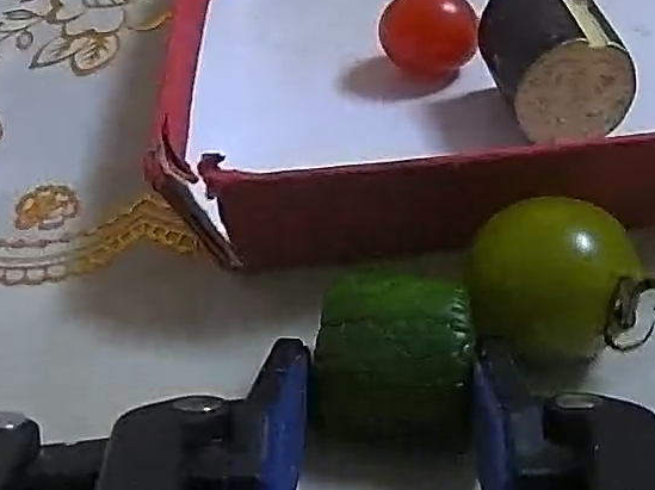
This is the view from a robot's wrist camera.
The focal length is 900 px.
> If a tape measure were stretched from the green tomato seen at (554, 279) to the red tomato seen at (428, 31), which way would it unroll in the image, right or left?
left
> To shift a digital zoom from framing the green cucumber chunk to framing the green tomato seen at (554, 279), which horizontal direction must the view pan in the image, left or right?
right
